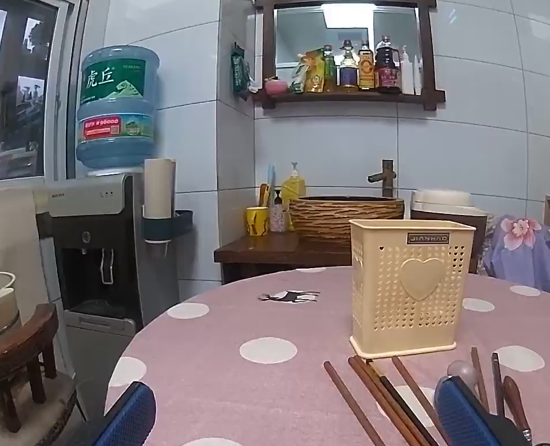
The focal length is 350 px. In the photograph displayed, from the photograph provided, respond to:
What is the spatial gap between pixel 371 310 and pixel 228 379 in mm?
174

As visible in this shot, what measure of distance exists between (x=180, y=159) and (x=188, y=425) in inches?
38.68

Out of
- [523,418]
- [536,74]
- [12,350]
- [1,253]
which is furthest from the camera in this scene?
[536,74]

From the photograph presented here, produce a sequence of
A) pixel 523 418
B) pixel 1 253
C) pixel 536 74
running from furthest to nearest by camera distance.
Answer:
pixel 536 74 → pixel 1 253 → pixel 523 418

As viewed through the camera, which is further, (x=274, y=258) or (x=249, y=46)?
(x=249, y=46)

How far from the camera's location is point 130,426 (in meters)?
0.082

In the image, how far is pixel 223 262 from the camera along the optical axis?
1067mm

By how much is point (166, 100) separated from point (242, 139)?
1.112 ft

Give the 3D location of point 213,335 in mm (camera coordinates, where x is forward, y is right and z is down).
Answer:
(457, -85, 151)

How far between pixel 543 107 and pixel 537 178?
33.5 cm

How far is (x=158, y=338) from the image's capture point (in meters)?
0.445

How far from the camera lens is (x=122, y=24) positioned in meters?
1.133

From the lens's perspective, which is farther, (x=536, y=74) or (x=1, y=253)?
(x=536, y=74)

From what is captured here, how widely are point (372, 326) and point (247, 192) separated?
3.526 feet

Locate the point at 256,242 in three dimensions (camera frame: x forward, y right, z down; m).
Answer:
(1.186, -0.064, 0.064)

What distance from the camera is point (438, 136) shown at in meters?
1.306

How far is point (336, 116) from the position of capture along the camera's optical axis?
1393mm

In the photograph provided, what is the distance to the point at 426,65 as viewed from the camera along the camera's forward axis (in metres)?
1.251

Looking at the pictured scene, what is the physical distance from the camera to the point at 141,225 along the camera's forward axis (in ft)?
3.107

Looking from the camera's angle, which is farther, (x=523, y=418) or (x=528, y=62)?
(x=528, y=62)

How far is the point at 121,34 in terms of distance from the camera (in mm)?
1138

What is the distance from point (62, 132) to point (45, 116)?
0.096 m

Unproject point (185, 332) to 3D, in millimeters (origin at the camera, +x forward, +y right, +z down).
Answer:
(465, -128, 150)
